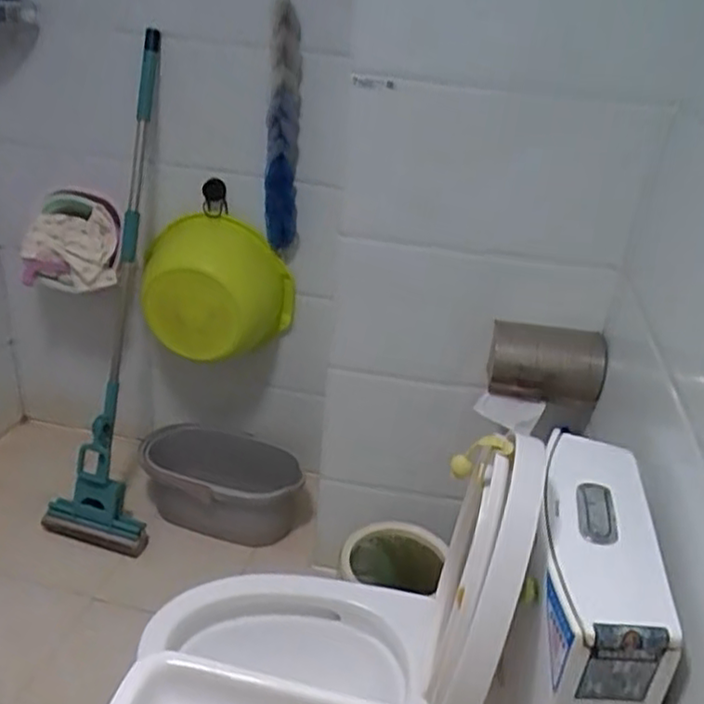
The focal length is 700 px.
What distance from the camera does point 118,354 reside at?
1.779 m

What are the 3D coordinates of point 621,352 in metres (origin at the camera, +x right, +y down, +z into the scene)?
(0.515, 0.001, 1.335)

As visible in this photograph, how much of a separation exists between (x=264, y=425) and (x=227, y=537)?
351mm

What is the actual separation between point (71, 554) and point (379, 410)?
0.857m

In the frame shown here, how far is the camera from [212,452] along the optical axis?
1.908 metres

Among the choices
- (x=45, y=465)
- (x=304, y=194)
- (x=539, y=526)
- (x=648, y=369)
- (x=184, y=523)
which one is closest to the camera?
(x=539, y=526)

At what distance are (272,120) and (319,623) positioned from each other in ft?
3.464

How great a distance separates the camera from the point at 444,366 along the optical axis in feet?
5.011

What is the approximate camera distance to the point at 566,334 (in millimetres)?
1397

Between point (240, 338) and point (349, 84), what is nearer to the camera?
point (349, 84)

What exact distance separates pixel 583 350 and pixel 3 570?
147.6 cm

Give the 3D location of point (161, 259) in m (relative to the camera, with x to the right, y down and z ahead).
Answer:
(-0.469, -0.227, 1.717)

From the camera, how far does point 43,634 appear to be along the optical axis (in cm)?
163.4

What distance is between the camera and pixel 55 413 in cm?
209.5

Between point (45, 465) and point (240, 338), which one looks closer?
point (240, 338)

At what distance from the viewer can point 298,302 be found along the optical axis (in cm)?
182.6

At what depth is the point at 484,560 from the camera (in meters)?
0.779

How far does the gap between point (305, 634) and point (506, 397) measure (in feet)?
1.876

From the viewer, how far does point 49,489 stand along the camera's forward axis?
6.797 ft

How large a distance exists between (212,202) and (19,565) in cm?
102.4

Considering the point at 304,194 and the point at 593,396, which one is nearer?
the point at 593,396

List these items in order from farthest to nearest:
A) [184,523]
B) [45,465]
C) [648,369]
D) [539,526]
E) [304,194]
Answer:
[45,465]
[184,523]
[304,194]
[648,369]
[539,526]

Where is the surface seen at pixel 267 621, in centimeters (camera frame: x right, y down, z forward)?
(-14.7, 46.6, 120.6)
